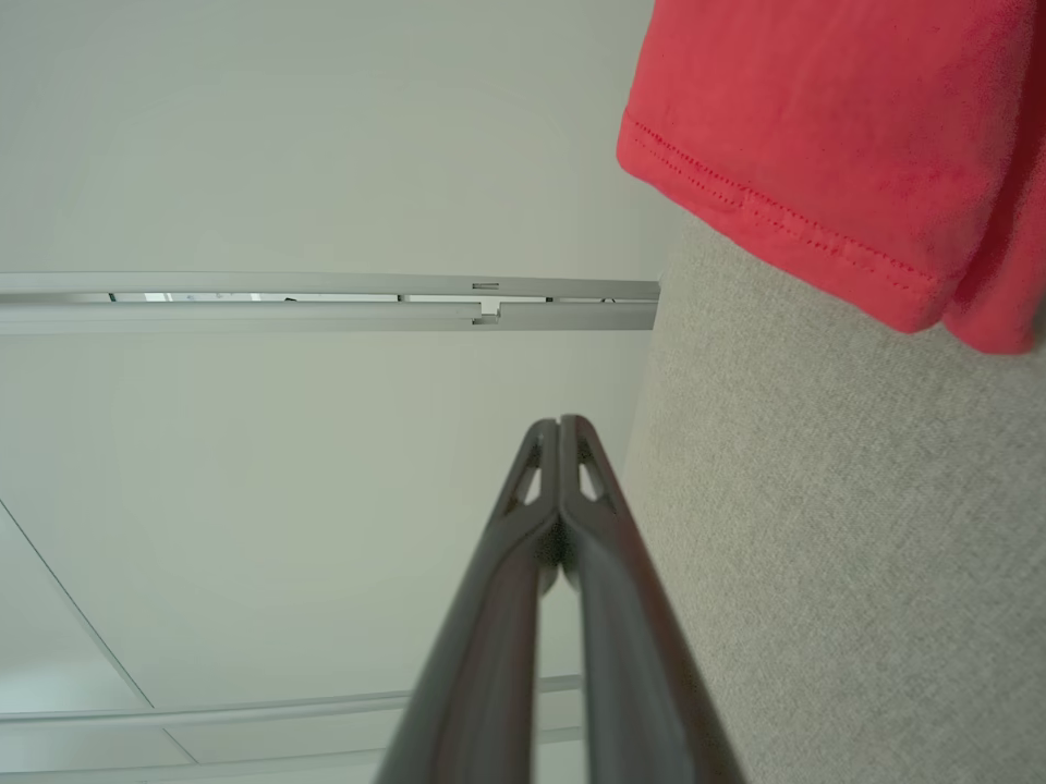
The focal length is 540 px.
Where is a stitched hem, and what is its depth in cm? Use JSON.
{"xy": [898, 292], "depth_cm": 13.2}
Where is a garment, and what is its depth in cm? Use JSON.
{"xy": [878, 134], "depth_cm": 11.4}
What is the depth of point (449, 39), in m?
0.555
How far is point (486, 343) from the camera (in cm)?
75.5
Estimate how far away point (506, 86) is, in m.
0.585
